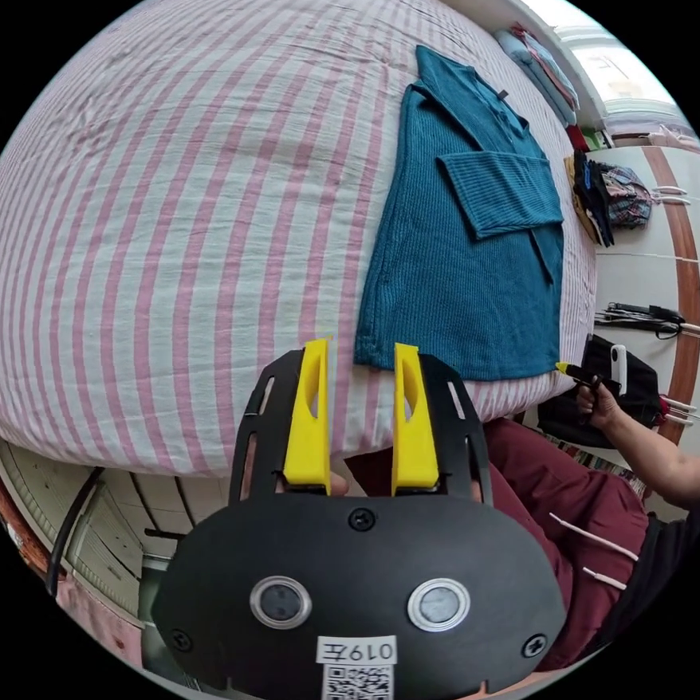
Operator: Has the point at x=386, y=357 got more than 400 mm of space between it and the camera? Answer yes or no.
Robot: no
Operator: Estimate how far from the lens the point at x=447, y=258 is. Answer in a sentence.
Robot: From the viewpoint of this photo, the point at x=447, y=258 is 266 mm away.
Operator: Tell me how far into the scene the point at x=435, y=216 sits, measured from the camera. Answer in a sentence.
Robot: The camera depth at the point at x=435, y=216 is 249 mm.
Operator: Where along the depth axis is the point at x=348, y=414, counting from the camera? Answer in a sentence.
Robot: Along the camera's viewing axis, the point at x=348, y=414 is 247 mm out.
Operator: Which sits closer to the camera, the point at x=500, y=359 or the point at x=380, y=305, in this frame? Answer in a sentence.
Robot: Between the point at x=500, y=359 and the point at x=380, y=305, the one more in the foreground is the point at x=380, y=305.
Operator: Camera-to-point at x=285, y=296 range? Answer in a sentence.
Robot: From where the picture was taken, the point at x=285, y=296 is about 202 mm away.
